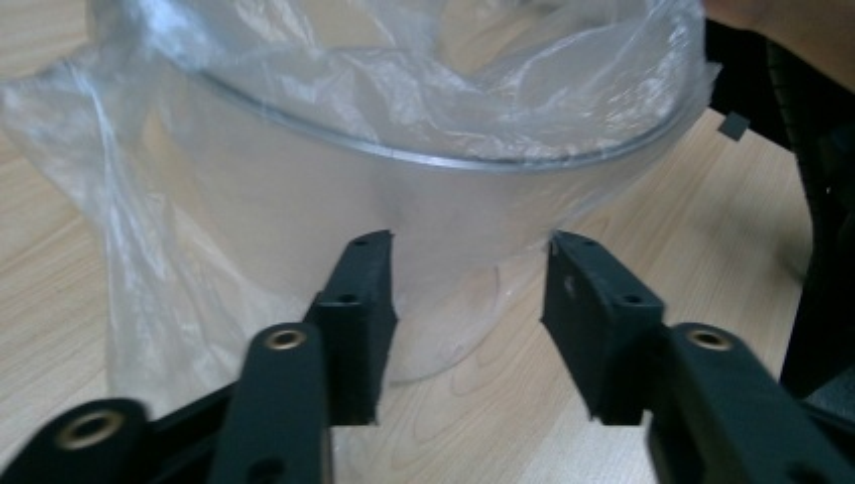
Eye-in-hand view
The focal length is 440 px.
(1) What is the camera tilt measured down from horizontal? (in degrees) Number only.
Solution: 52
